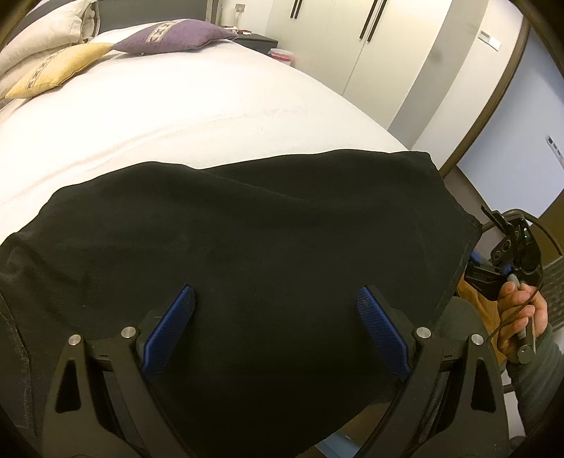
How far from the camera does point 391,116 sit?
131.0cm

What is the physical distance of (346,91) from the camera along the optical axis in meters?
1.46

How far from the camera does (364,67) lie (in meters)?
1.24

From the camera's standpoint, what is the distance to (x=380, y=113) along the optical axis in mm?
1360

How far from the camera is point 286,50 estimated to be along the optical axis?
1.61 m

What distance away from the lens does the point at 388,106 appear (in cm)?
128.1

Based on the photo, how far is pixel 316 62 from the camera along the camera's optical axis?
1.50 meters

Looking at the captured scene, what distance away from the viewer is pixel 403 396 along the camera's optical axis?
4.1cm

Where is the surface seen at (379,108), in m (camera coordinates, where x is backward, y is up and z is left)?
(-1.341, 0.922, -0.767)

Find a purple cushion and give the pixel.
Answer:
(173,35)

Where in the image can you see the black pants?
(246, 225)

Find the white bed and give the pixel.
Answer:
(176,116)
